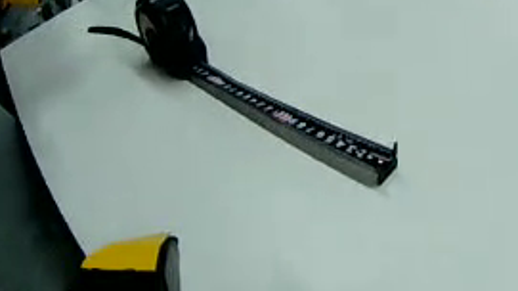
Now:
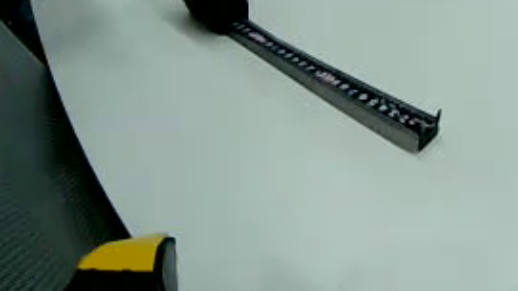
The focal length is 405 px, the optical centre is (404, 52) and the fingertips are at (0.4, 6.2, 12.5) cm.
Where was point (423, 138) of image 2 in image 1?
[382, 172]
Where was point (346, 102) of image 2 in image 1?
[305, 140]
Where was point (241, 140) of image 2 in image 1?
[205, 185]
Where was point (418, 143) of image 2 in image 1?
[378, 178]
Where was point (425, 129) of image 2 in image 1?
[383, 163]
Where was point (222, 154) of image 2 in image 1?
[187, 200]
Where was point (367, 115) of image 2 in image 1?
[326, 152]
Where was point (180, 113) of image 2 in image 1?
[145, 161]
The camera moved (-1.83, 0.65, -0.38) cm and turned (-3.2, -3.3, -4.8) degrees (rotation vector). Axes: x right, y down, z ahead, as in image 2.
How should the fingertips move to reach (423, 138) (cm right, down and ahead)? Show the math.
Same point in image 1: (382, 172)
Lens distortion: small
Corrected for the turn = (382, 172) rotated by (3.2, 3.3, 4.8) degrees = (397, 146)
Disparity in x = 397 - 423 = -26 px
Pixels from centre = 397 - 404 = -7 px
Depth = (focal length * move right - pixels from centre * move ahead) / disparity = (405 * (-1.83) - (-7) * (-0.38)) / (-26) = (-741.15 - 2.66) / (-26) = -743.81 / (-26) = 28.6 cm
Right of the camera = (x - centre x) * depth / focal length = (423 - 404) * 28.6 / 405 = 1.3 cm
Down from the camera = (y - centre y) * depth / focal length = (138 - 52) * 28.6 / 405 = 6.1 cm
From the fingertips = (right, down, depth) - fingertips = (1.3, 6.1, 28.6) - (0.4, 6.2, 12.5) = (0.9, -0.1, 16.1) cm
Between the fingers? no
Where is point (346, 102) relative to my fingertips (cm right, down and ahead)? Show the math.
Same point in image 1: (305, 140)
Lens distortion: too large to triangulate
Depth by eye: about 31.1 cm
Right of the camera = (x - centre x) * depth / focal length = (346 - 404) * 31.1 / 405 = -4.5 cm
Down from the camera = (y - centre y) * depth / focal length = (102 - 52) * 31.1 / 405 = 3.8 cm
From the fingertips = (right, down, depth) - fingertips = (-4.5, 3.8, 31.1) - (0.4, 6.2, 12.5) = (-4.9, -2.4, 18.6) cm
Between the fingers? no
